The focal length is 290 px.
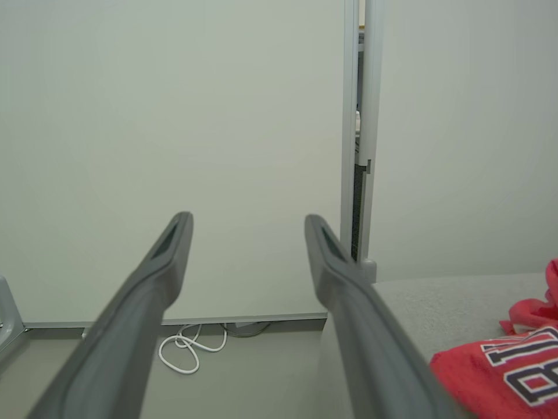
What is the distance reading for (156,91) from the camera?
0.595 meters

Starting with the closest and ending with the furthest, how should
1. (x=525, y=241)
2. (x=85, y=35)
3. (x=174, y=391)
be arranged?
1. (x=85, y=35)
2. (x=174, y=391)
3. (x=525, y=241)

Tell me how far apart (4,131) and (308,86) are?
2.351 feet

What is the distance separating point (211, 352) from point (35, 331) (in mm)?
608

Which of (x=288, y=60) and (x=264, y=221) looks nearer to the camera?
(x=288, y=60)

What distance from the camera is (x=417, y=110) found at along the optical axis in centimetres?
64.5

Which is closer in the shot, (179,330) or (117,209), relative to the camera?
(117,209)

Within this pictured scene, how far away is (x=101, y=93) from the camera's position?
0.587 m

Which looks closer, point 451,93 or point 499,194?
point 451,93

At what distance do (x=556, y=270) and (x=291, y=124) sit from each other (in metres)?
0.494

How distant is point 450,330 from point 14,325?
1.072 metres

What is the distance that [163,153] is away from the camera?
640mm

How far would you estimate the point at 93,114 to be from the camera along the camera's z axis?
1.968ft

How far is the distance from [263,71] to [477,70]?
452 millimetres

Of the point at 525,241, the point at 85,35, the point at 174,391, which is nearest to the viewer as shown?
the point at 85,35

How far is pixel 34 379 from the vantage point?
0.668 m

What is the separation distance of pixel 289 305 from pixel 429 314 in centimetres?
46.3

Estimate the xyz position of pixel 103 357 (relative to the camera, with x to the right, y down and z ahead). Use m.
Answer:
(-0.035, 0.030, 0.054)

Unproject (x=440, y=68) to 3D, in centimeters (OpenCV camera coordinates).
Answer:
(33.7, -29.6, 61.7)

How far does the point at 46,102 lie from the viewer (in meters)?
0.583

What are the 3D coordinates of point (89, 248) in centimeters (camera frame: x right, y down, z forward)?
(-50.2, 10.3, 70.3)

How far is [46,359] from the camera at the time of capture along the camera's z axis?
2.399ft

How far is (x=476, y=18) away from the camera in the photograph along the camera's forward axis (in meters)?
0.587
